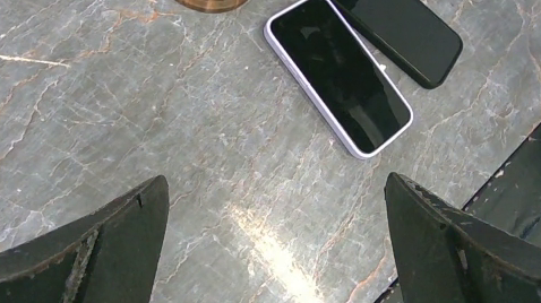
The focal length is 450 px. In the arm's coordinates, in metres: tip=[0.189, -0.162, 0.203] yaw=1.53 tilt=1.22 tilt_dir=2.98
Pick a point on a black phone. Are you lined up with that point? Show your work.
Black phone: at (374, 2)
Where the gripper would land if lowered straight down: (196, 234)
Gap right in the image ≈ 0.157 m
Gap up in the image ≈ 0.223 m
Image right, in the arm's axes = (cos(yaw), sin(yaw)) = (cos(1.53), sin(1.53)) = (0.041, 0.999)
Image up, in the arm's axes = (-sin(yaw), cos(yaw)) = (-0.999, 0.041)
Move = gap right * image right + gap up * image up = 0.157 * (0.041, 0.999) + 0.223 * (-0.999, 0.041) = (-0.216, 0.166) m
New position = tip + move = (0.189, -0.162) + (-0.216, 0.166) = (-0.027, 0.004) m
Length of the move = sqrt((-0.216)^2 + 0.166^2) = 0.272 m
Lined up (within 0.02 m)? 0.272 >= 0.02, so no
